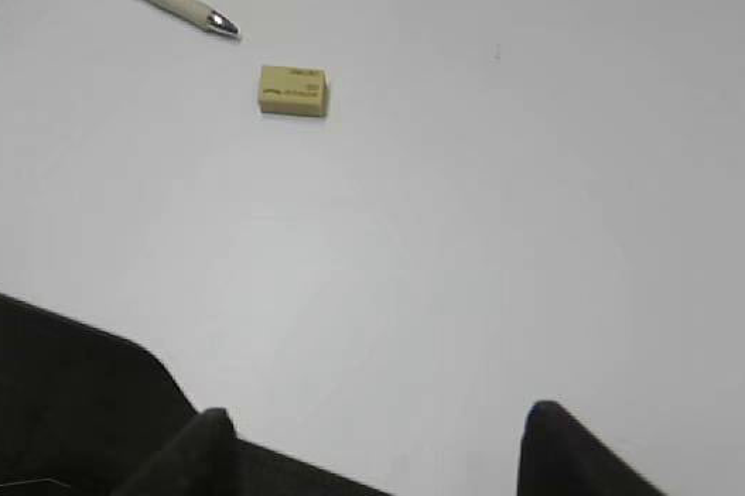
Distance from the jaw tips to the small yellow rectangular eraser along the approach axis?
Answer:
approximately 26.2 cm
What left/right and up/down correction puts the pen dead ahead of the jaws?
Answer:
left: 9.0 cm, up: 6.2 cm
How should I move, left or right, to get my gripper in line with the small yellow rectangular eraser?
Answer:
left
